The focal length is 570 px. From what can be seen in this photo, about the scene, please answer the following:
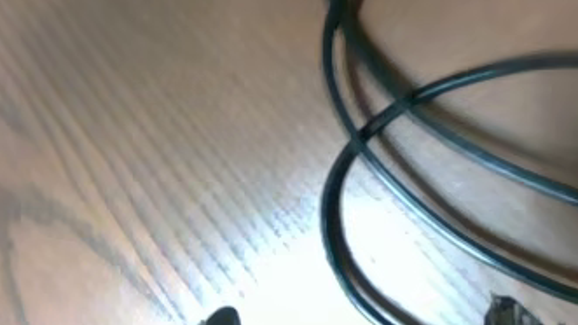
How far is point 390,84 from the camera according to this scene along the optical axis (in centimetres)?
17.9

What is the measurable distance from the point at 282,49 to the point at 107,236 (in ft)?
0.345

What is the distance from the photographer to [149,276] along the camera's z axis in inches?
8.90

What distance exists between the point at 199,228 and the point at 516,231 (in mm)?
113

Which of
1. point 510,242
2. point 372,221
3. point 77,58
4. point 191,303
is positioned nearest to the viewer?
point 510,242

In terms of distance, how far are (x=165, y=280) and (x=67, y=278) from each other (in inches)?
2.02

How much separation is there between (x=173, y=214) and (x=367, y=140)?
0.083 m

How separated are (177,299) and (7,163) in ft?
0.350

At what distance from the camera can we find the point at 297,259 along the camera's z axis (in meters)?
0.195

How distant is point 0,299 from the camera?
0.266m

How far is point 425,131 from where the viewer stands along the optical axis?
0.572 ft

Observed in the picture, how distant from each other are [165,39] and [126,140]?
4.3 centimetres

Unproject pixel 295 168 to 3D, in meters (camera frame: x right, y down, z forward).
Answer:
(0.003, 0.002, 0.196)

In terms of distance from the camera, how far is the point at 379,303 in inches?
7.12

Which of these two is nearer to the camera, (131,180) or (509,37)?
(509,37)

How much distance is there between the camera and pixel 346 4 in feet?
0.611

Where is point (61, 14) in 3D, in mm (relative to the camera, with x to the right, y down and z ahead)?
(-95, -62, 250)

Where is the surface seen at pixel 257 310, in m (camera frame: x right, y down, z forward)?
(-0.010, 0.052, 0.203)

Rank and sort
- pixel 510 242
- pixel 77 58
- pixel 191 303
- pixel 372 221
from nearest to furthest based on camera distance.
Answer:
1. pixel 510 242
2. pixel 372 221
3. pixel 191 303
4. pixel 77 58

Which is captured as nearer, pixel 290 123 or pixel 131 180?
pixel 290 123

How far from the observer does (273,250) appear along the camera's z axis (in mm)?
200

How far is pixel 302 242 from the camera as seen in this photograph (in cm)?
19.4

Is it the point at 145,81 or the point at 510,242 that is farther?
the point at 145,81
